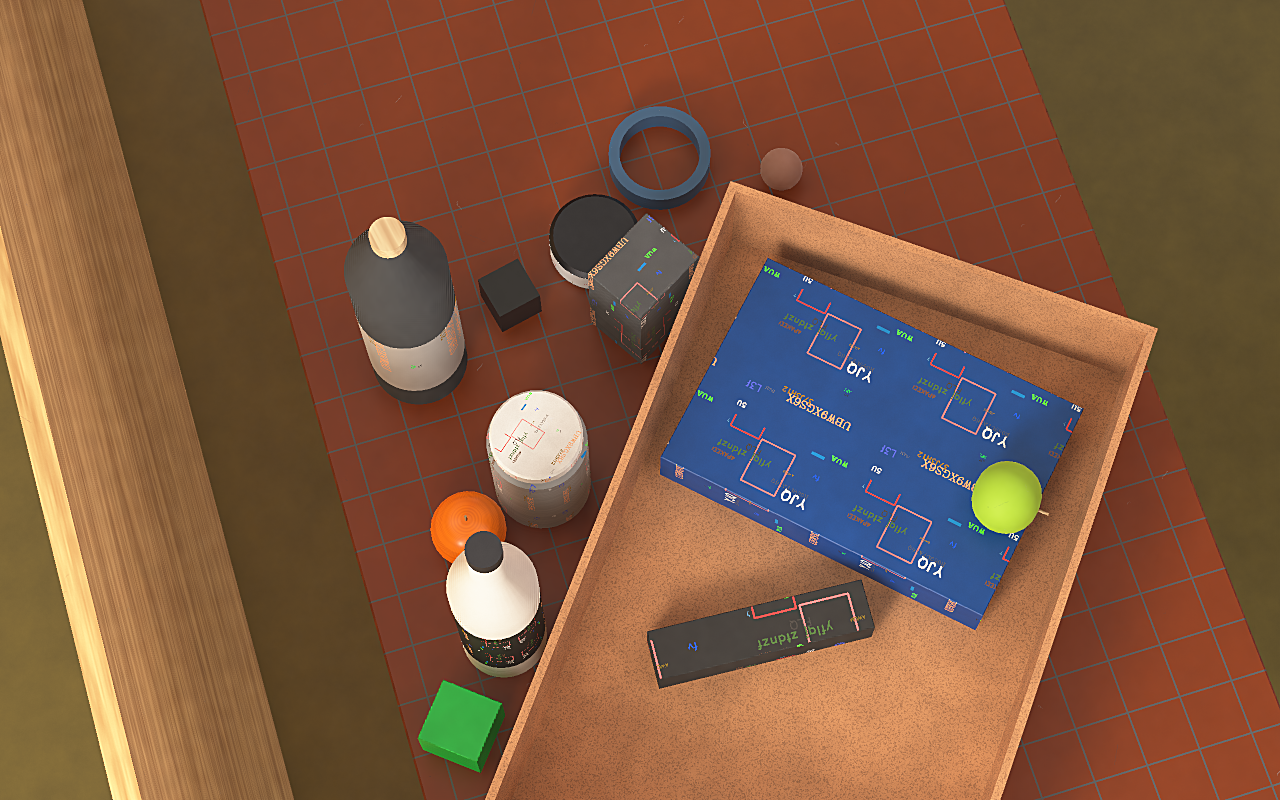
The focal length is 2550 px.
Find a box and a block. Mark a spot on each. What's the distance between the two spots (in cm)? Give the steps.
Box: at (760, 633), depth ≈ 224.2 cm
Block: at (510, 295), depth ≈ 234.3 cm
Gap across the image ≈ 37.5 cm
Depth gap = 234.3 - 224.2 = 10.1 cm
Straight-line distance = √(gap across the image² + depth gap²) = √(37.5² + 10.1²) = 38.8 cm
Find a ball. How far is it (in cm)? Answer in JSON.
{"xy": [781, 169], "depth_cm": 238.5}
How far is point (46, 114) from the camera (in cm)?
258.3
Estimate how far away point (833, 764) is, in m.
2.246
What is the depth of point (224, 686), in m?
2.682
